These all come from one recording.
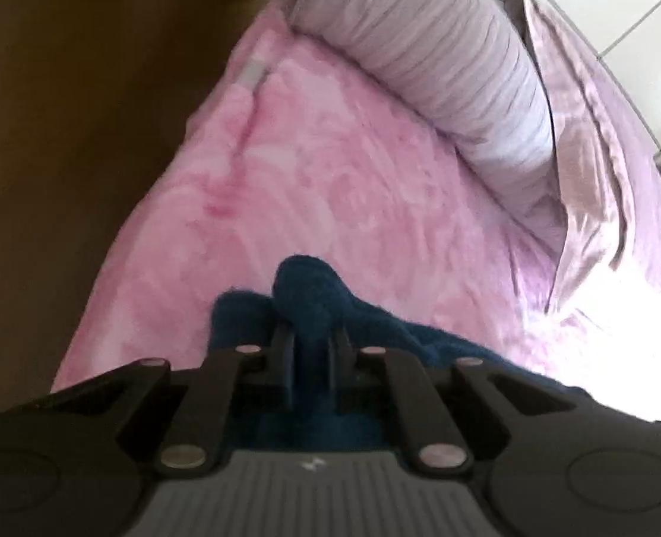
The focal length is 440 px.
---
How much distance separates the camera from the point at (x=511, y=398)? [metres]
around 0.084 m
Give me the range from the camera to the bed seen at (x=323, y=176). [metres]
around 0.250 m
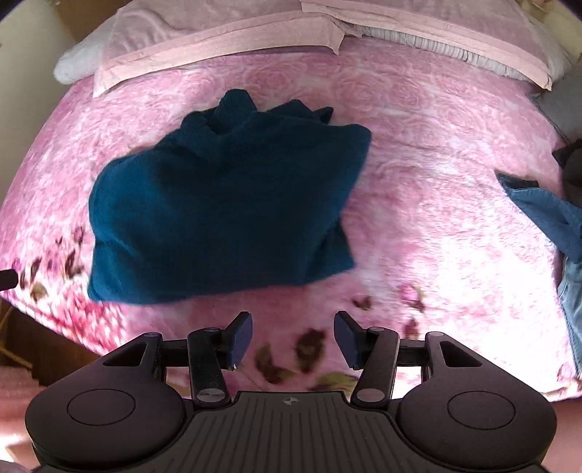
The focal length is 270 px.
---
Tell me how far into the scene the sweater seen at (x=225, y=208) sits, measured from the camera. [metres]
around 0.370 m
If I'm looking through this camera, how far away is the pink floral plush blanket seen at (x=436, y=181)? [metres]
around 0.417 m
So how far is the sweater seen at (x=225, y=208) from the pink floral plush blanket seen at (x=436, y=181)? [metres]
around 0.360 m
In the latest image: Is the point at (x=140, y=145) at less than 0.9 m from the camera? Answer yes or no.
yes
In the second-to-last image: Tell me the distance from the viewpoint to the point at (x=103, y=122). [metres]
around 0.751 m
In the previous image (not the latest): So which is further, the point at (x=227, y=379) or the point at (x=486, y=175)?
the point at (x=486, y=175)
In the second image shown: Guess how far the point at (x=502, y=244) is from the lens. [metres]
around 0.369 m
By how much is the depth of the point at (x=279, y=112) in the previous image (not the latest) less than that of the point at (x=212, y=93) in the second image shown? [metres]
0.287 m
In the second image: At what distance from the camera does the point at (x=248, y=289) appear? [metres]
around 0.357 m
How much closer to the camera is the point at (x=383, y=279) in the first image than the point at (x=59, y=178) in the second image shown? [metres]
0.274 m
